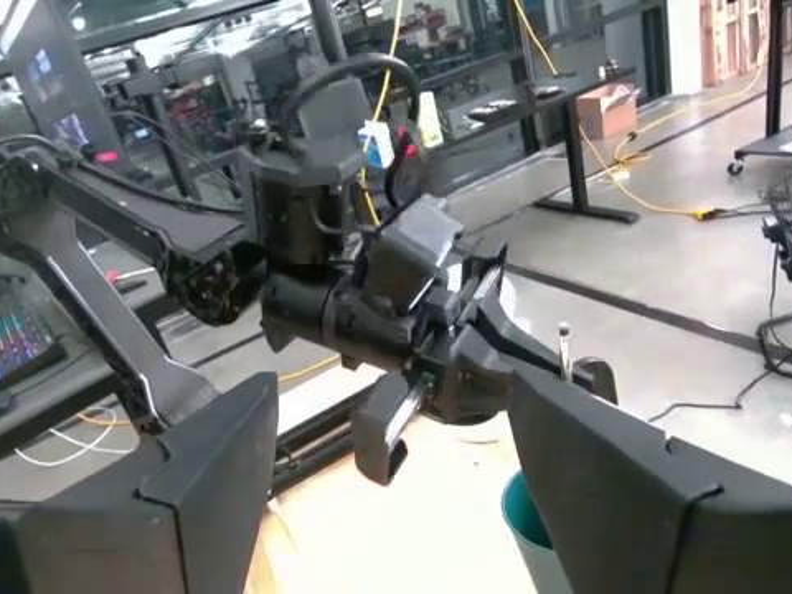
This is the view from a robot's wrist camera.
To aim the arm at the dark teal plastic cup at [518, 509], jog it 0.11 m to the right and 0.22 m down.
For the fingertips to be even with the dark teal plastic cup at [518, 509], the arm must advance 0.20 m.
